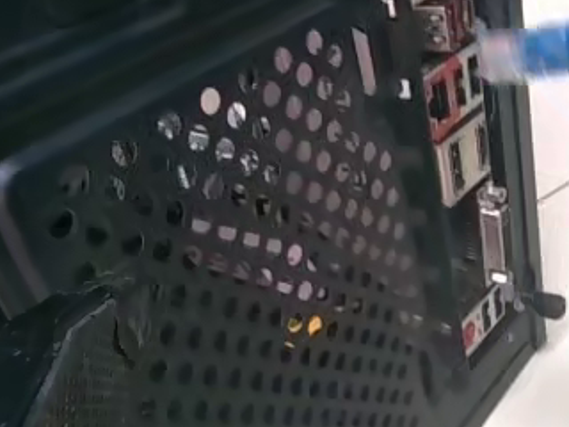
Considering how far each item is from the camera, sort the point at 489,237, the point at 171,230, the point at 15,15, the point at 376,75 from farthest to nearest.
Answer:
the point at 489,237 > the point at 376,75 > the point at 171,230 > the point at 15,15

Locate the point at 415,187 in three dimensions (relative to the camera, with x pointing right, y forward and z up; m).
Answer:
(0.038, 0.203, 0.007)

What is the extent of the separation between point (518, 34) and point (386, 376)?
4.10 inches

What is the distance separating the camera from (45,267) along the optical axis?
0.124 meters

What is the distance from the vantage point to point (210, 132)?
14.6cm

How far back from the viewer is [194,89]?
0.141 meters

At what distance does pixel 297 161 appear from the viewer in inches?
6.56

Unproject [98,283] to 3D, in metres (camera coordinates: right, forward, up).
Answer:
(-0.035, 0.132, -0.013)

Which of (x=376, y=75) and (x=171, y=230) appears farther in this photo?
(x=376, y=75)

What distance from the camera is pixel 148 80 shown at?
0.442 ft

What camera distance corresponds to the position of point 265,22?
15.3 centimetres

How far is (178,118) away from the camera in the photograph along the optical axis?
0.459 ft

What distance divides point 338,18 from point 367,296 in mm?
75

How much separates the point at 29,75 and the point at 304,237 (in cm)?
7.8

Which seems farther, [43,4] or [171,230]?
[171,230]

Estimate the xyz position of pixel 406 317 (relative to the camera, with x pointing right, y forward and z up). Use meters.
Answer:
(0.037, 0.211, -0.032)

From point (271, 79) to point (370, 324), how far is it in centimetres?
8.0

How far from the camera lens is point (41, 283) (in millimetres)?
124

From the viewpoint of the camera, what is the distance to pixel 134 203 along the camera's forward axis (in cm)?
13.5

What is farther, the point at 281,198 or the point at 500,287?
the point at 500,287

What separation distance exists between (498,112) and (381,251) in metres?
0.069

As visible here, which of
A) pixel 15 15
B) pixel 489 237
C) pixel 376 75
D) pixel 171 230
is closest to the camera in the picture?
pixel 15 15

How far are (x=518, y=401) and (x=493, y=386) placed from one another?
0.012m
